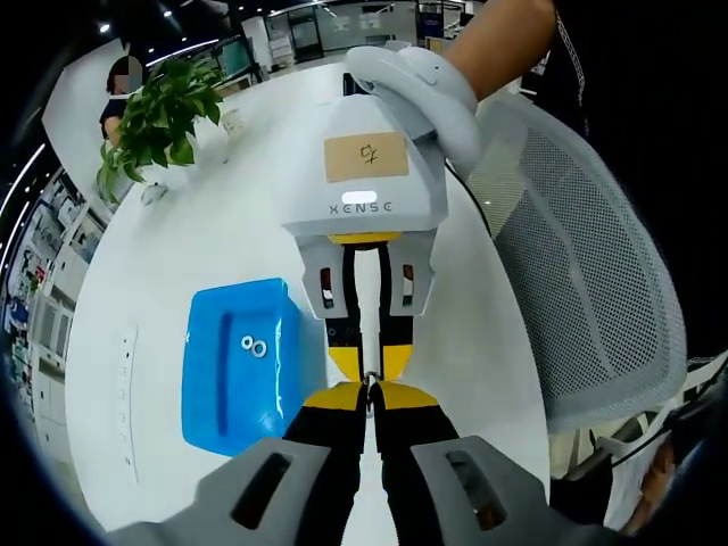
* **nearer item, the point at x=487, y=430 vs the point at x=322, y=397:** The point at x=322, y=397.
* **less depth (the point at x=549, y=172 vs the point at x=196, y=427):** The point at x=196, y=427.
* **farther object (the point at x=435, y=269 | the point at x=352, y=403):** The point at x=435, y=269.
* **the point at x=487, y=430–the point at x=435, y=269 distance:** 184 mm.
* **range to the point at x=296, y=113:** 575 mm.
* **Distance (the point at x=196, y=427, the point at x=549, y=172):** 502 mm.
